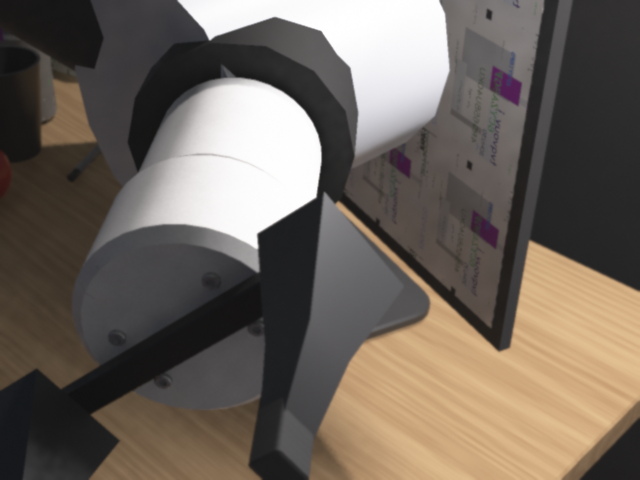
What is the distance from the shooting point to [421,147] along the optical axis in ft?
1.807

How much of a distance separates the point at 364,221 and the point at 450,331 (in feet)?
0.490

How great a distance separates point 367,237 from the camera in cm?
82.8

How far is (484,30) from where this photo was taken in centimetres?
47.2

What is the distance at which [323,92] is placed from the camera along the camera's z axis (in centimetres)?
32.5

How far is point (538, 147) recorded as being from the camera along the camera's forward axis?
0.463 m

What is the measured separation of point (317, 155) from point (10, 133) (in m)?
0.669

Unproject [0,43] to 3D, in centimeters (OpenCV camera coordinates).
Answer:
(-32.1, -19.8, 95.4)

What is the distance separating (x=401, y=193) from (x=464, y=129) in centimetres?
8.6

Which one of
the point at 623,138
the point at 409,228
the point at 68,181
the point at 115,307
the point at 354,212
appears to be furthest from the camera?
the point at 623,138

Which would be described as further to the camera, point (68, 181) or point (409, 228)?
point (68, 181)

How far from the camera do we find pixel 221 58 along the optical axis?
12.65 inches

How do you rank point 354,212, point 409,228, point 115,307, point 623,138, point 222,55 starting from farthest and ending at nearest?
point 623,138 → point 354,212 → point 409,228 → point 222,55 → point 115,307

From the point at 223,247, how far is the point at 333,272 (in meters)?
0.039

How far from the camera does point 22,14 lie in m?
0.380

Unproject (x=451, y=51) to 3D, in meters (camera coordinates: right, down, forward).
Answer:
(0.069, -0.100, 0.501)

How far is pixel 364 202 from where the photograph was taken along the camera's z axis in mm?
630

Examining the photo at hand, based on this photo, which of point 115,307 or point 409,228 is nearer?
point 115,307

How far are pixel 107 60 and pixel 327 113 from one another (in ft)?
0.328

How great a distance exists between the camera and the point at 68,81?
43.47 inches

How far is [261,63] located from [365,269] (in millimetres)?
122

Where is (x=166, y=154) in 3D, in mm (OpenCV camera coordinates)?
(-46, -26, 284)
